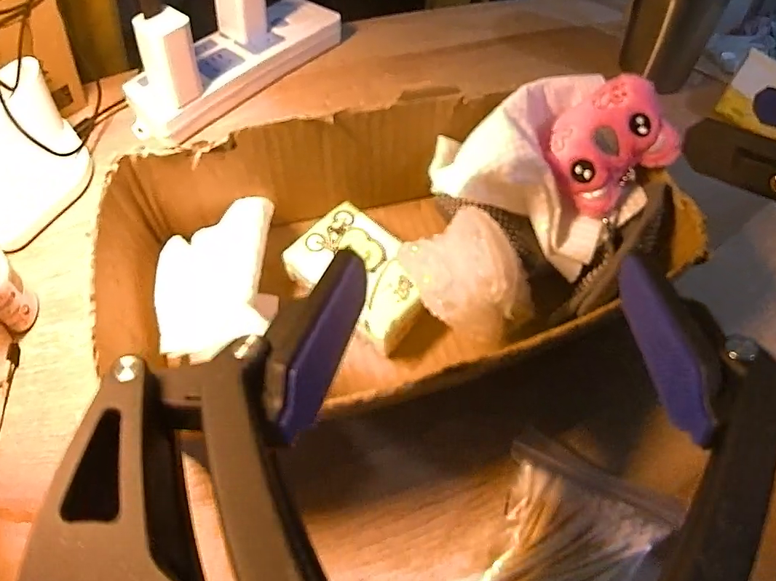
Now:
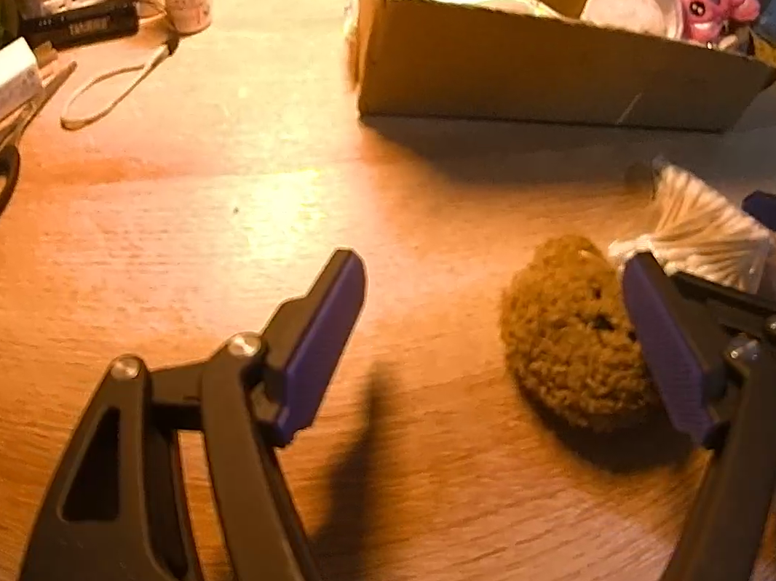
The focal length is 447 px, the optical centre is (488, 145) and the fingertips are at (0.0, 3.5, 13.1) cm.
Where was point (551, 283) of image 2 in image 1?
out of view
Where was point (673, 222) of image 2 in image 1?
[526, 543]
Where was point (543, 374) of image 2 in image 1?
out of view
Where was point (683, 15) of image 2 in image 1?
[559, 191]
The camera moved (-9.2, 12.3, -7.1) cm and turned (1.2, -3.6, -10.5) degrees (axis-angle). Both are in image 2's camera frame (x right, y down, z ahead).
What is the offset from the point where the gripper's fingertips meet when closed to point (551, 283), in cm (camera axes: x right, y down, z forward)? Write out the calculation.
Same point in image 1: out of view, so can't triangulate
Depth ≈ 13.6 cm
Right of the camera ≈ 2.0 cm
Down from the camera ≈ 4.4 cm
Offset = (right, down, depth) - fingertips = (2.0, 4.4, 13.6) - (0.0, 3.5, 13.1) = (2.0, 0.9, 0.5) cm
Between the fingers? maybe
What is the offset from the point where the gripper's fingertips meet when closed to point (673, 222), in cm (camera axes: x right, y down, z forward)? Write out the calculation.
Same point in image 1: (526, 543)
Lens distortion: too large to triangulate
Depth ≈ 18.7 cm
Right of the camera ≈ 8.3 cm
Down from the camera ≈ 3.5 cm
Offset = (right, down, depth) - fingertips = (8.3, 3.5, 18.7) - (0.0, 3.5, 13.1) = (8.3, 0.0, 5.6) cm
Between the fingers? no
